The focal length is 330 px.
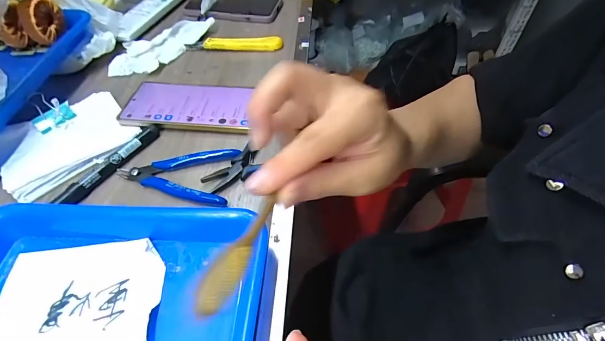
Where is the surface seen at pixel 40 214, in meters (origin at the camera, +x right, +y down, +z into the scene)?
(-0.230, 0.039, 0.288)

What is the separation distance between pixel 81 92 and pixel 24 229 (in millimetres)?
205

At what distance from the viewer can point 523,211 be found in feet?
0.660

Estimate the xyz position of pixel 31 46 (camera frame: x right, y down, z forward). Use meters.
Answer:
(-0.353, -0.162, 0.428)

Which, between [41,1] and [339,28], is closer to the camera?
[41,1]

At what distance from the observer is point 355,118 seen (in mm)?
172

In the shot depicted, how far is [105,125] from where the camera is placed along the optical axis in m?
0.380

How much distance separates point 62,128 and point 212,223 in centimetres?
24.0

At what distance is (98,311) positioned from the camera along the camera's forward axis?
25.6 cm

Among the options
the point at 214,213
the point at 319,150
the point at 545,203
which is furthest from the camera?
the point at 214,213

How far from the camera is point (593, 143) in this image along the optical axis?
0.175 meters

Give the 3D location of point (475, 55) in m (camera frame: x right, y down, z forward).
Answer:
(0.728, -0.483, 1.377)

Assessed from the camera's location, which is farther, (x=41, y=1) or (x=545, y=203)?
(x=41, y=1)

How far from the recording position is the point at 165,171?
0.340 metres

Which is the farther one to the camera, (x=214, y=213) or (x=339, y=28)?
(x=339, y=28)

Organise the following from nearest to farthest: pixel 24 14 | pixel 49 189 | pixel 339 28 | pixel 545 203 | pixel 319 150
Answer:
pixel 319 150
pixel 545 203
pixel 49 189
pixel 24 14
pixel 339 28

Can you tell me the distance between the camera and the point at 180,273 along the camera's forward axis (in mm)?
275

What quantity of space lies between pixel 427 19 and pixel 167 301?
142.4cm

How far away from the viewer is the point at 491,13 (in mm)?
1413

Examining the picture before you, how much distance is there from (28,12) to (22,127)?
0.146m

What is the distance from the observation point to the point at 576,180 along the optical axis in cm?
17.5

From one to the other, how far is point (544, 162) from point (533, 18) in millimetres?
1392

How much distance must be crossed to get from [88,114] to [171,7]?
0.252m
